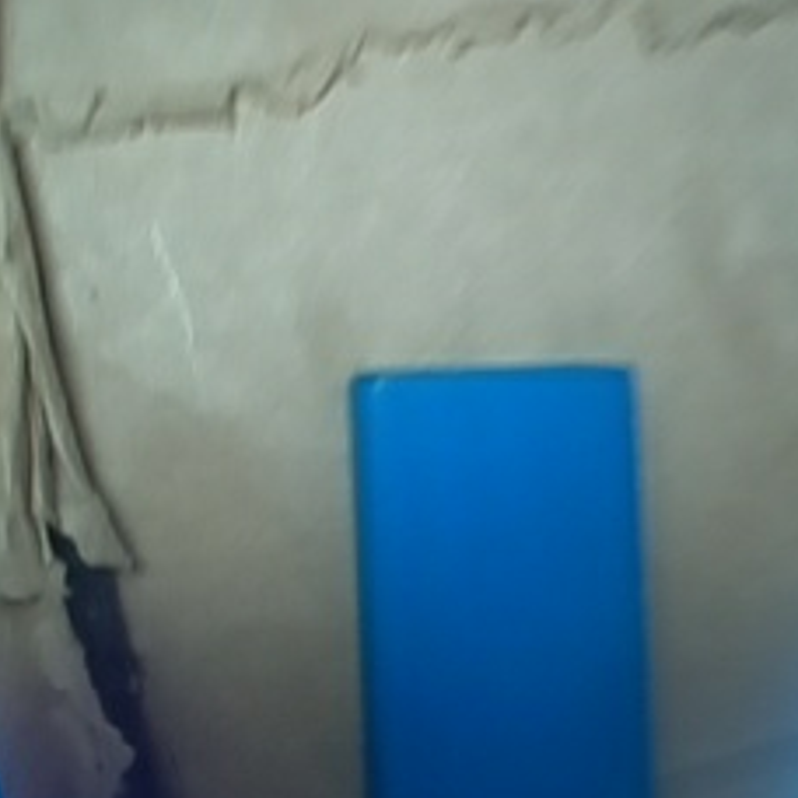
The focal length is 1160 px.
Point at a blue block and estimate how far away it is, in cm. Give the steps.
Location: (502, 659)
Edges: (363, 670), (650, 660)
Size in the image = √((650 - 363)² + (670 - 660)²) = 287 px
Physical size ≈ 2.9 cm
Distance from the camera = focal length · physical size / size in the image = 1160 · 2.9 / 287 = 11.7 cm
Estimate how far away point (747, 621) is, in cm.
13.2
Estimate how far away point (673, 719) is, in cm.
13.1
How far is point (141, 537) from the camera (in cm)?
12.7
